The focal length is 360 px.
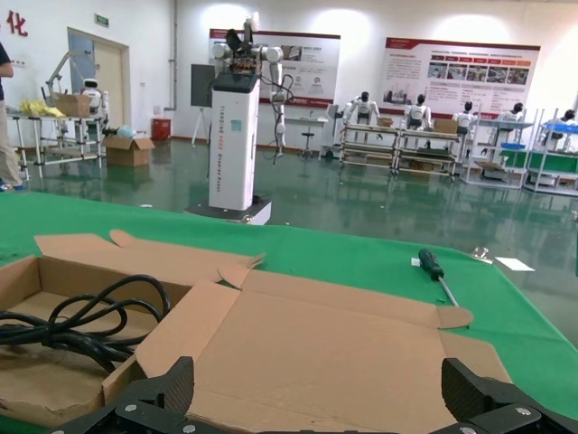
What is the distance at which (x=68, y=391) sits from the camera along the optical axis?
32.7 centimetres

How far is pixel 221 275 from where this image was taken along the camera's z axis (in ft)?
1.455

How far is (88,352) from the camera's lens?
1.112ft

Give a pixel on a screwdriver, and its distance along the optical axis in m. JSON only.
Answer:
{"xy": [435, 272], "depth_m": 0.629}

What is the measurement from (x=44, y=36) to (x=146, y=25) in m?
2.004

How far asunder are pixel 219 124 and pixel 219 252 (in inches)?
78.27

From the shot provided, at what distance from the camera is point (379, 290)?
57.8 cm

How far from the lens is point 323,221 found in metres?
3.567

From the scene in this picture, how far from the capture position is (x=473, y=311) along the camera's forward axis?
53.7 cm

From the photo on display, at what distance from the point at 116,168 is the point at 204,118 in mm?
2518

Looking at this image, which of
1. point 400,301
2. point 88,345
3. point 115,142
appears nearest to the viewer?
point 88,345

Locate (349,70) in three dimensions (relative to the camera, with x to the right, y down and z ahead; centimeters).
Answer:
(107.6, -271.6, 643.0)

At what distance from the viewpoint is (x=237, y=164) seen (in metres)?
2.548

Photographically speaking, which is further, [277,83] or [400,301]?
[277,83]

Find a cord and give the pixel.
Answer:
(82, 324)

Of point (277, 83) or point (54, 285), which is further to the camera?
point (277, 83)

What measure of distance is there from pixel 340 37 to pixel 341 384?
6978mm

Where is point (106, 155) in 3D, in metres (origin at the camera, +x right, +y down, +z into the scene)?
(-2.798, -0.955, 5.322)

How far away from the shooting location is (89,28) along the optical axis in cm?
549.8
